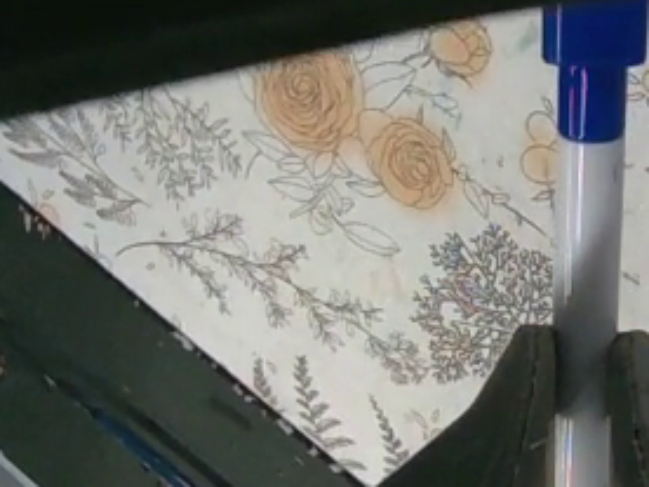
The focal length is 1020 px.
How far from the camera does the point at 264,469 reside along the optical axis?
38.1cm

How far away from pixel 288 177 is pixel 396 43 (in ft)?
0.21

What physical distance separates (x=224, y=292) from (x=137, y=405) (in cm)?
7.4

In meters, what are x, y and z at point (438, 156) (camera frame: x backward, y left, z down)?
(-0.292, -0.033, -0.025)

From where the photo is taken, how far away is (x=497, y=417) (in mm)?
103

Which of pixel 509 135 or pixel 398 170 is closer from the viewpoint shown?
pixel 509 135

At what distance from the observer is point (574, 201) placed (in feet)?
0.42

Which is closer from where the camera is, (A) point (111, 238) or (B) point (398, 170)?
(B) point (398, 170)

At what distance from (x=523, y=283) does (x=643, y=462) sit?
0.657 feet

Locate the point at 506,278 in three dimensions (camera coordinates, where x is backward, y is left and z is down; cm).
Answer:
(-29.0, -5.2, 1.0)

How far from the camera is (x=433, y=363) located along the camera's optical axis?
1.042 ft

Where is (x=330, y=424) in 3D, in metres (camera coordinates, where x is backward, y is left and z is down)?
(-0.355, -0.004, 0.061)

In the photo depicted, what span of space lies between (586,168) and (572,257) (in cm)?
1.3

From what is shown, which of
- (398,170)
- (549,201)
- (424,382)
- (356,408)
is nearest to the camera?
(549,201)

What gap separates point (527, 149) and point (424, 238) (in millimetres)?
47

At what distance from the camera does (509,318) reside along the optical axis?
0.29 meters

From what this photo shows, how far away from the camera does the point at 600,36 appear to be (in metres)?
0.12

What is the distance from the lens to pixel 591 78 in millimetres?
121

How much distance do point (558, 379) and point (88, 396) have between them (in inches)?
12.78

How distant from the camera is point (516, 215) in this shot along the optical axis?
0.28 meters

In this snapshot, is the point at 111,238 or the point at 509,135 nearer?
the point at 509,135

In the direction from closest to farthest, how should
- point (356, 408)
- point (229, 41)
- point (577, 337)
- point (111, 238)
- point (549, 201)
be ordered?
1. point (229, 41)
2. point (577, 337)
3. point (549, 201)
4. point (356, 408)
5. point (111, 238)

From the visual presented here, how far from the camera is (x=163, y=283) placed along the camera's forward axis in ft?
1.26
